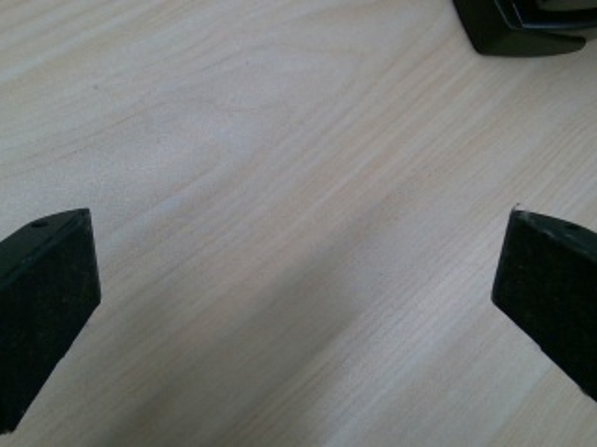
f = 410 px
1. Give me the depth of the point at (549,269). A rough figure will do. Don't use digits.
Eight centimetres
2. Pick the nearer of the point at (290,23) and the point at (168,345).
The point at (168,345)
3. Which is the more faraway one, the point at (325,427) or the point at (439,56)?
The point at (439,56)
4. How much is the distance from the point at (325,427) to the point at (553,157)? A rough figure will do. Don't use digits.
Thirteen centimetres
